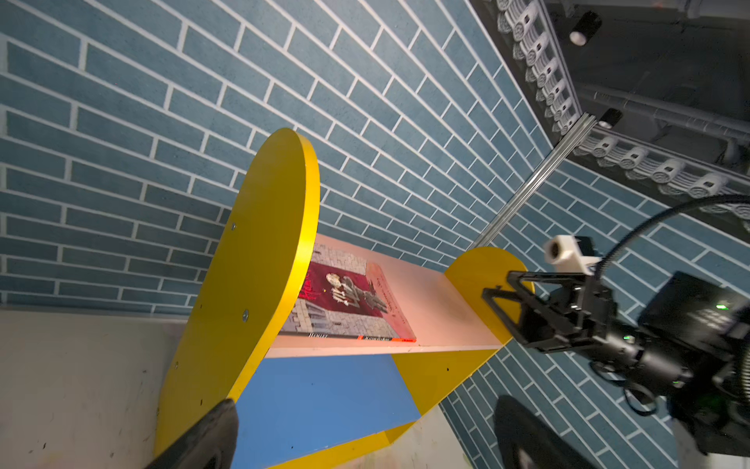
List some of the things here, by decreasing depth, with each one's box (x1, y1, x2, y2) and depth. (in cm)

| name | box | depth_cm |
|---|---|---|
| red book | [280, 243, 416, 342] | 31.8 |
| yellow wooden shelf | [155, 129, 526, 468] | 23.6 |

